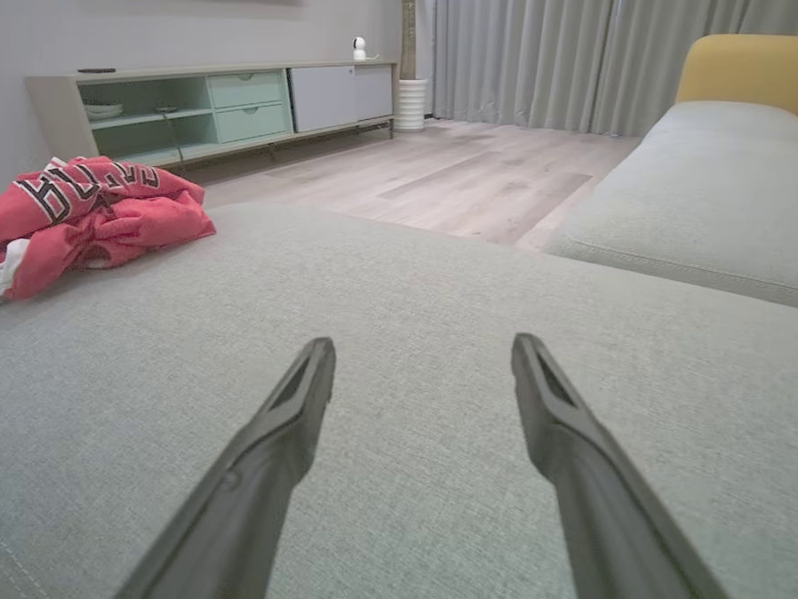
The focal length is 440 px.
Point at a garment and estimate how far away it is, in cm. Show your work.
Pixel: (79, 220)
Opposite edges: (46, 165), (81, 267)
Size in the image = sqrt((81 - 46)^2 + (267 - 165)^2) = 108 px
Actual size: about 9.7 cm
Depth = focal length * actual size / size in the image = 440 * 9.7 / 108 = 39.5 cm
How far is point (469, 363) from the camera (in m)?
0.29
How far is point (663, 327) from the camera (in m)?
0.33
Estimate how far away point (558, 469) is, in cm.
8.0
